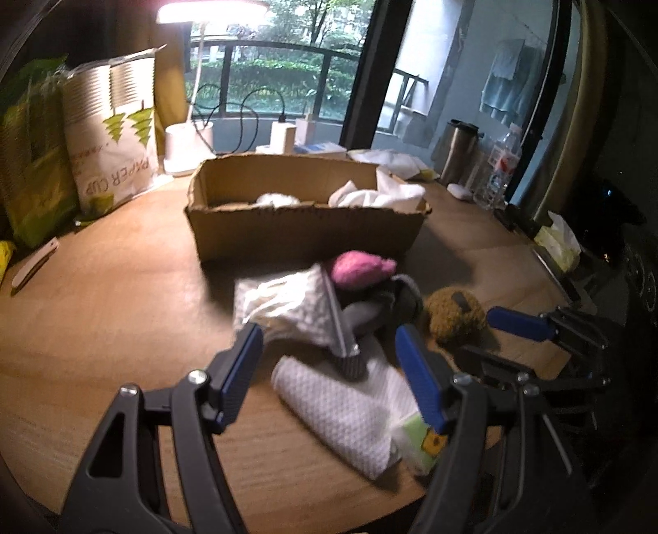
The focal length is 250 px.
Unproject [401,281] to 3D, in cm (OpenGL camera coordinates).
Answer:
(7.1, -1.6, -23.0)

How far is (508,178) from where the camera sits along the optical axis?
0.447 metres

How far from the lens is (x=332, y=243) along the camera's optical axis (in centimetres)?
26.5

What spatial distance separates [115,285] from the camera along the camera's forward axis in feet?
0.608

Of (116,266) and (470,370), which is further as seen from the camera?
(116,266)

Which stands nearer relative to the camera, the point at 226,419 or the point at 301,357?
the point at 226,419

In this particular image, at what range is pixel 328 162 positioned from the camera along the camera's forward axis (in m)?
0.330

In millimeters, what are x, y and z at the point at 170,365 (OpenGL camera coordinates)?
(-120, -77, -155)

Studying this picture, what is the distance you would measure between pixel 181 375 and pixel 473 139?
2.188 ft

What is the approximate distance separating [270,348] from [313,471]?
102 mm

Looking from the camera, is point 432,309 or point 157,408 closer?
point 157,408

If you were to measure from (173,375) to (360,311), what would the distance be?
0.511 feet

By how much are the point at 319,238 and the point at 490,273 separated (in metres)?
0.271

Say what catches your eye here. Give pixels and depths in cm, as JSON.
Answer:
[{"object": "white towel", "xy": [350, 407], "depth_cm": 14.9}]

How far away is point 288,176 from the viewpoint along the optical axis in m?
0.323

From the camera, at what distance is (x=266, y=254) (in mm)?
253

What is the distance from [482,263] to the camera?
0.342 meters

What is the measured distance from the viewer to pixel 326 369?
0.183 meters
